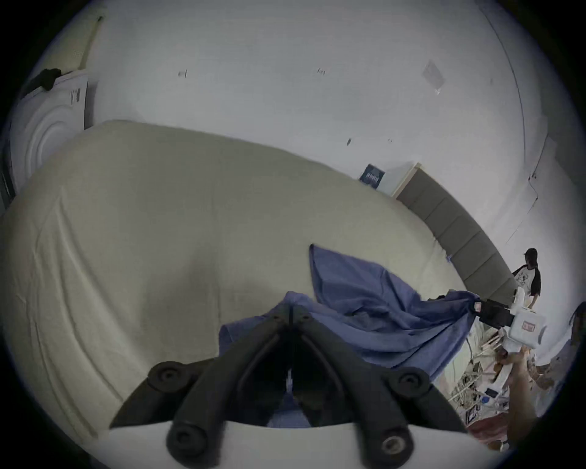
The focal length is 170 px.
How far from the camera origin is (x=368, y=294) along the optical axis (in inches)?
12.41

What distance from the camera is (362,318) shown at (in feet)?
0.917

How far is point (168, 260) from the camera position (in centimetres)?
21.8

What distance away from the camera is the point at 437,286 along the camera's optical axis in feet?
1.685

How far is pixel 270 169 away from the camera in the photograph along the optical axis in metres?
0.582

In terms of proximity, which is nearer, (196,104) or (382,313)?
(382,313)

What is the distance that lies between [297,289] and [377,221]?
52.3cm

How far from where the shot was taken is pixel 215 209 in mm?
335

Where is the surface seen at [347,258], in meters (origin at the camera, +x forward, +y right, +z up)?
(0.386, 0.125, -0.054)

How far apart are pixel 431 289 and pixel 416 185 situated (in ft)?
2.804

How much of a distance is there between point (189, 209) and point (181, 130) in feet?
2.012

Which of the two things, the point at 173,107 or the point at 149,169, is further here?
the point at 173,107

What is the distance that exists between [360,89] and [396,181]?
2.485 ft

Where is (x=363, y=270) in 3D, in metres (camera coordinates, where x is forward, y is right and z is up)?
(0.379, 0.164, -0.084)

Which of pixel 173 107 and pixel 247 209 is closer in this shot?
pixel 247 209

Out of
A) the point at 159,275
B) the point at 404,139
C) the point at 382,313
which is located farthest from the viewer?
the point at 404,139

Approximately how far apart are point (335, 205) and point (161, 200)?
0.518 metres

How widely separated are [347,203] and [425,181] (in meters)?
0.817

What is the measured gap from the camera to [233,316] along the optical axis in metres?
0.211

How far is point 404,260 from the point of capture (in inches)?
20.83

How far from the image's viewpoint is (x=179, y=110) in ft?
1.924

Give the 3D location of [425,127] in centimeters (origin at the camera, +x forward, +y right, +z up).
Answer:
(83.9, 95.1, 77.5)

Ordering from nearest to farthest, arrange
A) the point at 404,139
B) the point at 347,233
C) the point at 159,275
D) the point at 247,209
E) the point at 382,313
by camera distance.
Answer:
the point at 159,275 → the point at 382,313 → the point at 247,209 → the point at 347,233 → the point at 404,139
